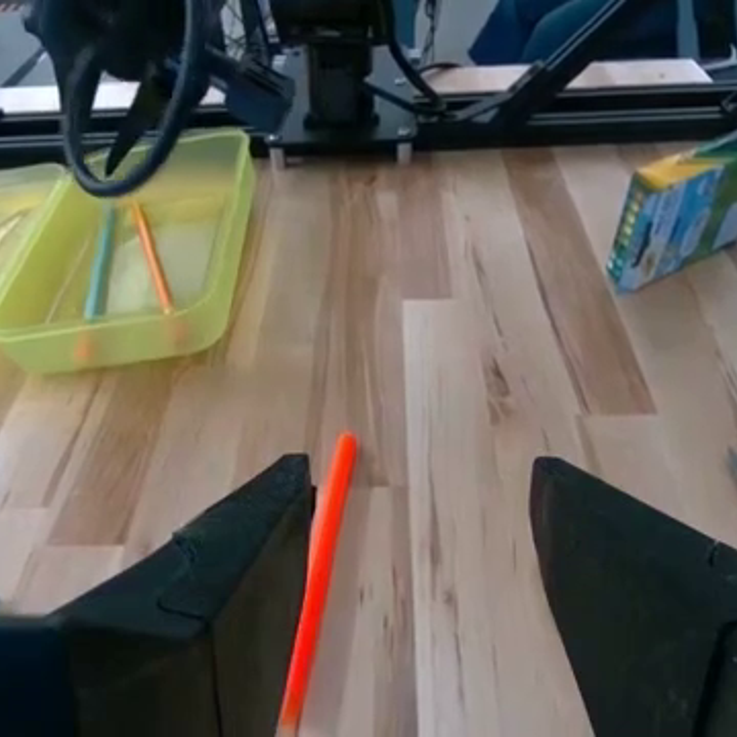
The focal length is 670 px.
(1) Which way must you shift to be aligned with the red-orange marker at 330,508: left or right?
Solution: My answer: left.
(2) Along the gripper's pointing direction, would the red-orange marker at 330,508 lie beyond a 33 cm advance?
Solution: no
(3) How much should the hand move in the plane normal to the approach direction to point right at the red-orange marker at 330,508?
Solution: It's 3.1 cm to the left and 11.0 cm down.
